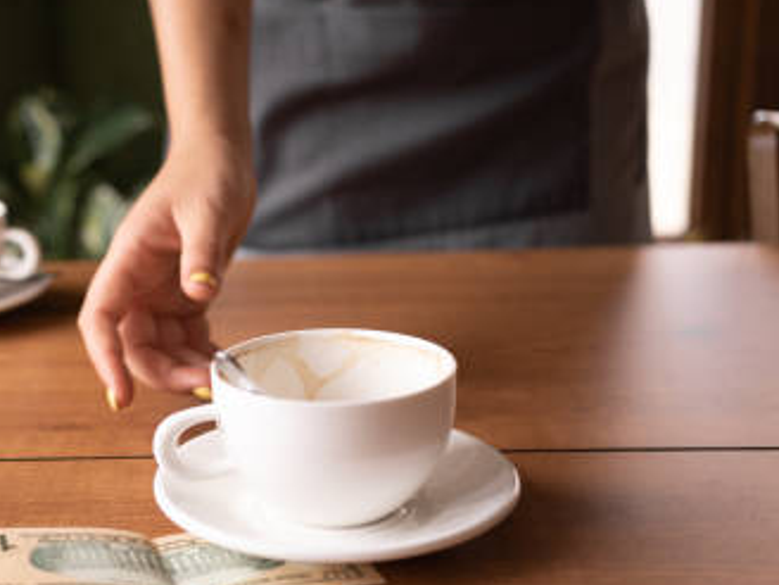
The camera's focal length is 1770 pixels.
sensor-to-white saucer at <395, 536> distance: 0.66 m
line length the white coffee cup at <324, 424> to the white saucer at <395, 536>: 0.05 m
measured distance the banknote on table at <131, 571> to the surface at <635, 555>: 0.19 m
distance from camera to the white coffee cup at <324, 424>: 0.64 m
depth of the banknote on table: 0.66 m
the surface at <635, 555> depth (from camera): 0.67 m
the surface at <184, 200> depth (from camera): 0.86 m
